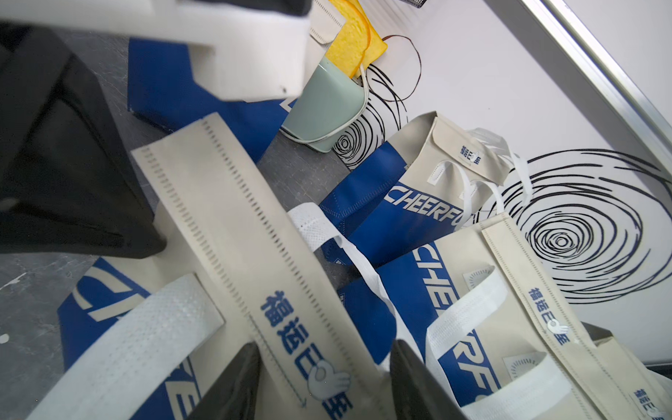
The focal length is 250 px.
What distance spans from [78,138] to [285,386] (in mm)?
100

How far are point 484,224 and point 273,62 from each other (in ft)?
0.964

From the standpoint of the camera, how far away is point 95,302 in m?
0.131

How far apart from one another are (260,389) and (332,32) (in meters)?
0.315

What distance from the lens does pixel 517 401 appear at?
222 mm

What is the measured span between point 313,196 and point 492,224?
311 mm

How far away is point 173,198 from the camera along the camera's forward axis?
8.9cm

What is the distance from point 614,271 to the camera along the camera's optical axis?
0.507 meters

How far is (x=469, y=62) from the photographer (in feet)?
1.553

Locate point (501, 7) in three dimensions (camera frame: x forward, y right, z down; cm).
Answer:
(42.1, 27.2, -31.1)

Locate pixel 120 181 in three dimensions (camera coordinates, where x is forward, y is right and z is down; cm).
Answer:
(9.2, -8.4, -1.0)

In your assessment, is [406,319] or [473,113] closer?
[406,319]

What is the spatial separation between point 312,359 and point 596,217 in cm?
63.4

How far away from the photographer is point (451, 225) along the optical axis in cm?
41.9

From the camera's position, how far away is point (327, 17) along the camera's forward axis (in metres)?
0.276

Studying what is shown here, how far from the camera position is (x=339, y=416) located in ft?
0.281

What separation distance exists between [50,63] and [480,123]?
58.5cm

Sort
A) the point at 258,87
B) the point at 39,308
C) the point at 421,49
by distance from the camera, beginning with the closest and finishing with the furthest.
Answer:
1. the point at 258,87
2. the point at 39,308
3. the point at 421,49

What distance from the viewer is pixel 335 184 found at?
0.565 meters

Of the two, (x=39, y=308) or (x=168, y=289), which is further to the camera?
(x=39, y=308)

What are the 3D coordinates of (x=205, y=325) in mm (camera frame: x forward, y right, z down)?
(94, -52, 43)

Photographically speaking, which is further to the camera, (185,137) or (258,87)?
(185,137)

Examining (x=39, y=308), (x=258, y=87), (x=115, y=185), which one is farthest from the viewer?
(x=39, y=308)
